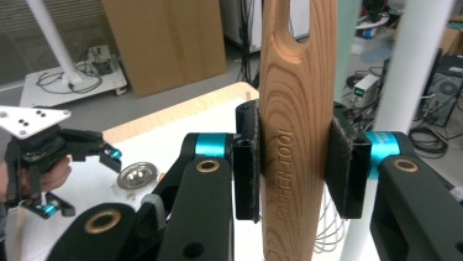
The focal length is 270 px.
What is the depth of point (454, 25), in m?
2.137
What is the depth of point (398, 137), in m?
0.084
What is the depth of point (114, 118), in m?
1.775
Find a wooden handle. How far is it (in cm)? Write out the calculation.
Position in the image: (296, 73)
Edge pixels: (260, 111), (331, 113)
Apparent size = sqrt((331 - 260)^2 + (113 - 111)^2) = 71 px
Real size ≈ 2.3 cm
Depth = focal length * real size / apparent size = 270 * 2.3 / 71 = 8.7 cm
